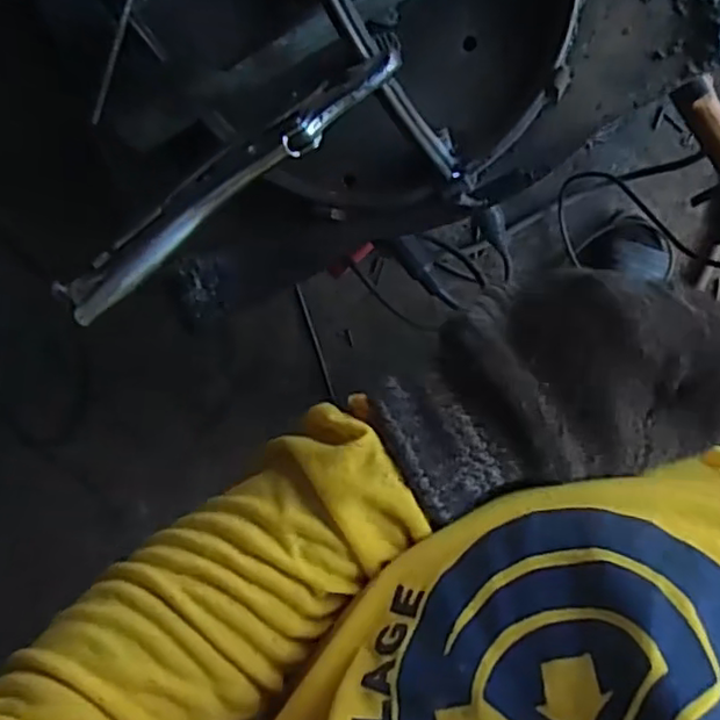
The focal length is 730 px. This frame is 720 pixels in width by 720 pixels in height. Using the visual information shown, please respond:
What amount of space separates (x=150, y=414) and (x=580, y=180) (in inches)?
36.60

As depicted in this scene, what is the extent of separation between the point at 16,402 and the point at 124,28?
4.051ft

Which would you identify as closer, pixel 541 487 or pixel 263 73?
pixel 541 487

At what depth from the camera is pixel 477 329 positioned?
0.29 metres

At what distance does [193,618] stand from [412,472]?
9.7 centimetres

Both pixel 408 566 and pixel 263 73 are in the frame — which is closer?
pixel 408 566

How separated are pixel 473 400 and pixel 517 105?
0.564 ft

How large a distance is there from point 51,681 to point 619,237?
41.50 inches

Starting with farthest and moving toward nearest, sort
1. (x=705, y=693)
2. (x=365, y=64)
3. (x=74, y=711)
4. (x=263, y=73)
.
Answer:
(x=263, y=73) → (x=365, y=64) → (x=74, y=711) → (x=705, y=693)

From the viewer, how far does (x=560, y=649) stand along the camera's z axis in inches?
9.20

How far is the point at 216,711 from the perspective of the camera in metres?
0.28

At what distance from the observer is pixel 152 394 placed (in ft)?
4.84

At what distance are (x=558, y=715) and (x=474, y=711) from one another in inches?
1.05

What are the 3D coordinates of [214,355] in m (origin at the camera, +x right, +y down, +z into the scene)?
(-0.268, -0.007, 1.424)

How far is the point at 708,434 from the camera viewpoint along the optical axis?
28.5 cm

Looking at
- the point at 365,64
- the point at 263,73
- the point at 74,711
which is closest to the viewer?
the point at 74,711

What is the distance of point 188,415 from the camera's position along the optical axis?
1475 millimetres

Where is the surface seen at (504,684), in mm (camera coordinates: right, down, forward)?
(49, 106, 233)

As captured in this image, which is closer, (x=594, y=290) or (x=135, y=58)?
(x=594, y=290)

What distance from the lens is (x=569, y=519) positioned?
10.55 inches

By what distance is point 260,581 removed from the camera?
0.28m

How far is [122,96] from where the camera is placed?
0.40m

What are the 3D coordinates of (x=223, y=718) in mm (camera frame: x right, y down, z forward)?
(-50, 137, 283)
